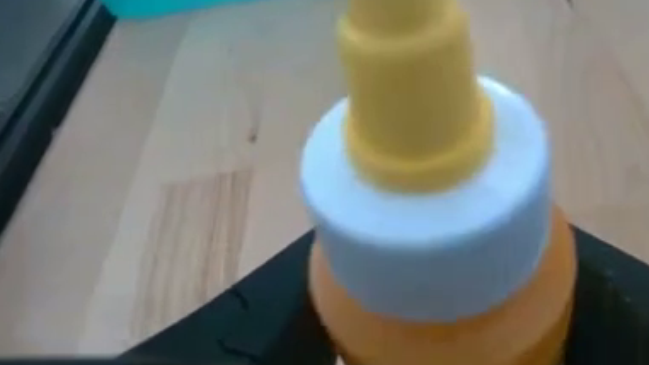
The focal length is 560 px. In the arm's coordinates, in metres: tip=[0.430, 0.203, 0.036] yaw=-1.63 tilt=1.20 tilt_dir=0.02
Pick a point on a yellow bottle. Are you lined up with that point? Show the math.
Yellow bottle: pixel (445, 254)
Where the gripper would land if it went straight down: (477, 358)
Offset right in the image ≈ 0.002 m
Offset up in the image ≈ -0.032 m, after correcting for the viewing angle (in raw pixels, the point is above the landing spot)
Image right, in the arm's axes = (cos(yaw), sin(yaw)) = (cos(-1.63), sin(-1.63)) = (-0.059, -0.998)
Image up, in the arm's axes = (-sin(yaw), cos(yaw)) = (0.998, -0.059)
Move = offset right · image right + offset up · image up = 0.002 · (-0.059, -0.998) + (-0.032) · (0.998, -0.059) = (-0.032, 0.000) m
Goal = tip + move = (0.430, 0.203) + (-0.032, 0.000) = (0.398, 0.203) m
Length of the move = √((-0.032)² + 0.000²) = 0.032 m
Lined up (within 0.02 m)? 0.032 ≥ 0.02, so no
